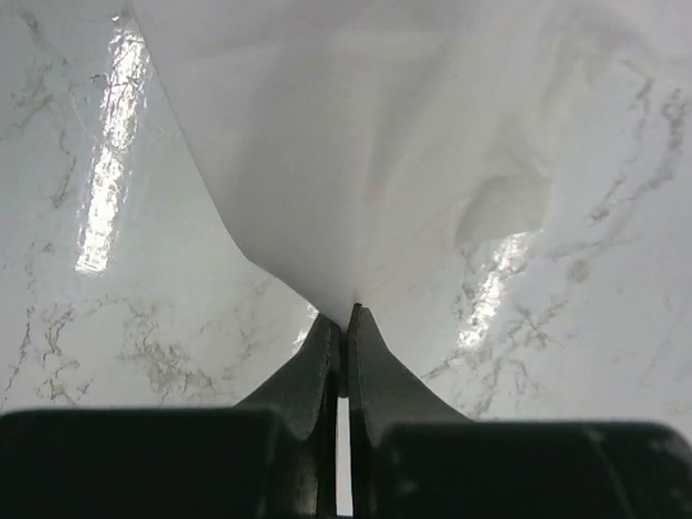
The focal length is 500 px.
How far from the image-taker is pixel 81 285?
19.9 cm

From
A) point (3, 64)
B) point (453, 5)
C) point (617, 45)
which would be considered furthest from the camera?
point (617, 45)

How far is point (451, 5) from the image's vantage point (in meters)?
0.19

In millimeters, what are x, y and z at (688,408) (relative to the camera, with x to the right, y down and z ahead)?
(214, 93, 308)

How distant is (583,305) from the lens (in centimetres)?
26.0

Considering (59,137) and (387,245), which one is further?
(387,245)

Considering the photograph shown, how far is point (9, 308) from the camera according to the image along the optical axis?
7.74 inches

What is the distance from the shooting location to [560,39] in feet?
0.67

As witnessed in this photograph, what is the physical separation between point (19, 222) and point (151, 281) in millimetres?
52

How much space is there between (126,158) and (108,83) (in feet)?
0.09

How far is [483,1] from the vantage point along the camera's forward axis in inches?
7.55

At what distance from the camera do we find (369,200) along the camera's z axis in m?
0.21

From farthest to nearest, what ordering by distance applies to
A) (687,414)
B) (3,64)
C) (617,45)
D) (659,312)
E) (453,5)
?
(687,414) → (659,312) → (617,45) → (453,5) → (3,64)

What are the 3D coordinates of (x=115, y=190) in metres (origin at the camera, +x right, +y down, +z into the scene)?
(-0.087, -0.026, 0.190)

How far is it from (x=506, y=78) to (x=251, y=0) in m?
0.10

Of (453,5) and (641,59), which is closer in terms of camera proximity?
(453,5)

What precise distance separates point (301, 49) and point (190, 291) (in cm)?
10.7

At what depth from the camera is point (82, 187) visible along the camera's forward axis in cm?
18.7

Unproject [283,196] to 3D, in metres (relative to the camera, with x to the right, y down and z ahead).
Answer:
(-0.026, -0.026, 0.209)

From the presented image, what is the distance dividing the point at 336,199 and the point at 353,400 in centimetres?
13.7

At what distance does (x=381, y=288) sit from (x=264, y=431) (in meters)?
0.20

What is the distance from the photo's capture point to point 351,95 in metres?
0.20
